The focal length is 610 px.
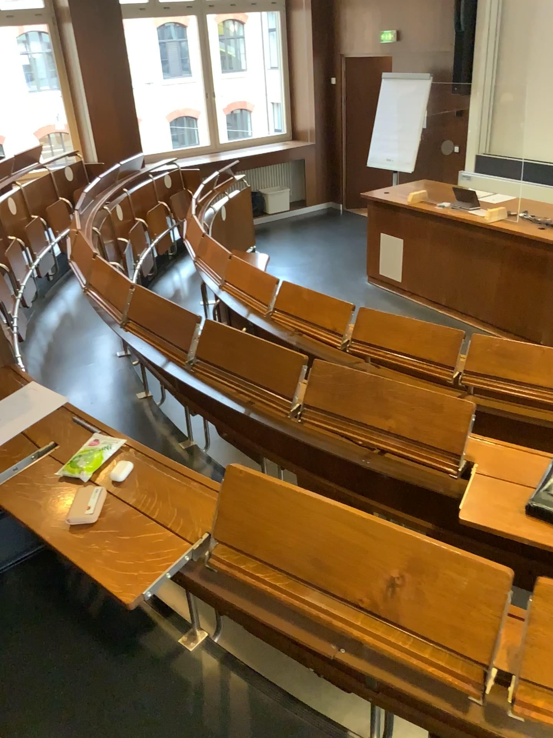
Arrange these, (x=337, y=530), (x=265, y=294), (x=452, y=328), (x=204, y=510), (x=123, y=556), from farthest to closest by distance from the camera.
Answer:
(x=265, y=294), (x=452, y=328), (x=204, y=510), (x=123, y=556), (x=337, y=530)

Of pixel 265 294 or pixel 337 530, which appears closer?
pixel 337 530

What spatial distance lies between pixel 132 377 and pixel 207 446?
37.2 inches

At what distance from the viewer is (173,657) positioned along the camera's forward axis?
6.31ft

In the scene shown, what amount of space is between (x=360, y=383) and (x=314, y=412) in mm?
207

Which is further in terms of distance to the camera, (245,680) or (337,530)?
(245,680)

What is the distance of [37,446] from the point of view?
5.41ft

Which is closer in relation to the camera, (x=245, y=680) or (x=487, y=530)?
(x=487, y=530)

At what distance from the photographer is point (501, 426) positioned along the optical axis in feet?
7.05

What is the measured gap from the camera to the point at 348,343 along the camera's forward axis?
295 centimetres

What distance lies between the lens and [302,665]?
186 centimetres

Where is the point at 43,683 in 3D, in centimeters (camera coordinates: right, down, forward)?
(-71, 98, 188)

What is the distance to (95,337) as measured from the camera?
4.64m

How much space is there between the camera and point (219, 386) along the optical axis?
8.02ft

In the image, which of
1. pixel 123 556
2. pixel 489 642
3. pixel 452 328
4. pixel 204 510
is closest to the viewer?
pixel 489 642

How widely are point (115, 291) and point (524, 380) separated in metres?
1.92

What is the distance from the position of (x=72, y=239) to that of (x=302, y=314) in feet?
5.89

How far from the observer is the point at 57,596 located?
2164 millimetres

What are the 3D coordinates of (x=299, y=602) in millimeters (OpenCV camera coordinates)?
(46, 453, 1154)

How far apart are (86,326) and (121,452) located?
343cm

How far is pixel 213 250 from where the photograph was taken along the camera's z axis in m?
4.06

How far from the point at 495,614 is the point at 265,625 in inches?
20.2

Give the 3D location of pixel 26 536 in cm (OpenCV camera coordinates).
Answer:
(-97, 68, 240)
